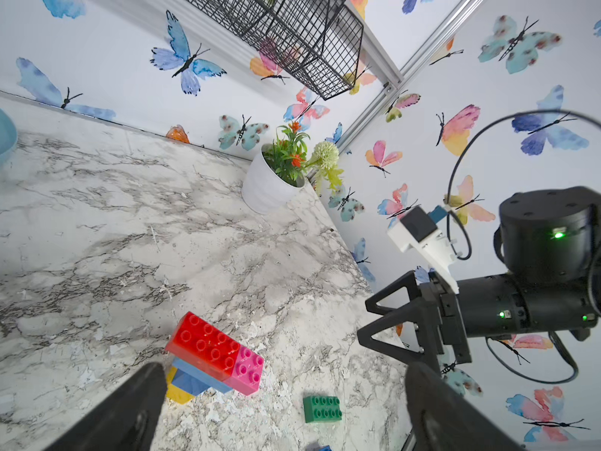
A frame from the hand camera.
- Estimate depth: the spot at pixel 189,191. Measure in inches. Answer in JSON.
- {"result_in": 19.6}
- From this vantage point, how far off is the spot at pixel 45,184 in inches? Answer in JSON.
- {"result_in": 12.7}
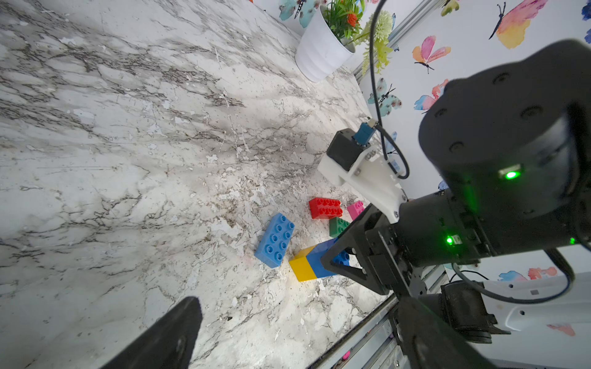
- Estimate depth: the spot at pixel 394,280. Measure in inches. Answer in JSON.
- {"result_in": 6.4}
- From this vantage point, how far off is the spot at pixel 459,232 in inches? Answer in JSON.
- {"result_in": 5.6}
